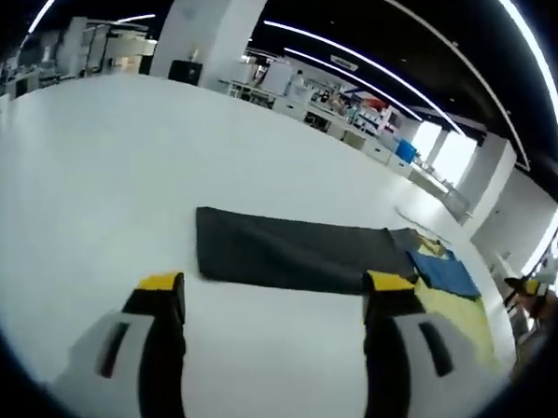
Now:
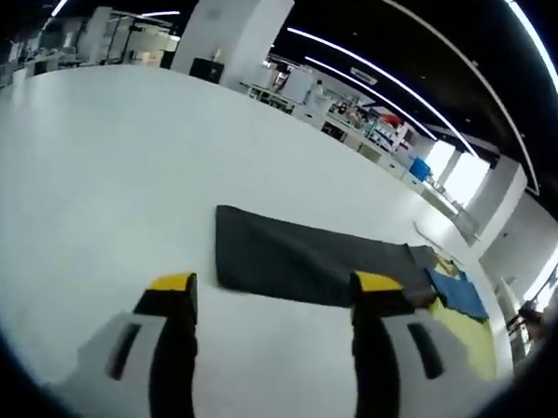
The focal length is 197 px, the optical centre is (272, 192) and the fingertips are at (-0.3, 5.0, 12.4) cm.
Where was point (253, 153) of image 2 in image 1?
[231, 154]
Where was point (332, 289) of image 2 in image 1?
[312, 276]
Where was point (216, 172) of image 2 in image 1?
[195, 175]
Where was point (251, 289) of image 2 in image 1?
[235, 279]
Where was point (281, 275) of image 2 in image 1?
[262, 266]
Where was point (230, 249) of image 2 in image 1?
[210, 245]
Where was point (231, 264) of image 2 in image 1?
[211, 258]
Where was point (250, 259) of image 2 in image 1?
[229, 253]
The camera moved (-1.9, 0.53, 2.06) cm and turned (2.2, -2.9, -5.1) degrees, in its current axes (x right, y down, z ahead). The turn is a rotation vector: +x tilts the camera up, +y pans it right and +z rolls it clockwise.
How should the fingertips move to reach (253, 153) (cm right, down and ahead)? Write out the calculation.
In image 1: (231, 154)
Lens distortion: small
With the camera's turn undone = (231, 154) rotated by (-2.2, 2.9, 5.1) degrees = (245, 159)
Disparity in x = 245 - 253 = -8 px, too small to triangulate
Depth by eye ≈ 34.0 cm
Right of the camera ≈ -3.3 cm
Down from the camera ≈ -6.9 cm
From the fingertips = (right, down, depth) - fingertips = (-3.3, -6.9, 34.0) - (-0.3, 5.0, 12.4) = (-3.0, -11.9, 21.6) cm
If I closed now, would that point be between the fingertips? no
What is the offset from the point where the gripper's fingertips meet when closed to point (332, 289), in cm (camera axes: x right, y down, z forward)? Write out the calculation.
In image 1: (312, 276)
Lens distortion: too large to triangulate
Depth by eye ≈ 15.8 cm
Right of the camera ≈ 5.5 cm
Down from the camera ≈ 8.8 cm
From the fingertips = (right, down, depth) - fingertips = (5.5, 8.8, 15.8) - (-0.3, 5.0, 12.4) = (5.8, 3.8, 3.4) cm
If I closed now, would that point be between the fingertips? no
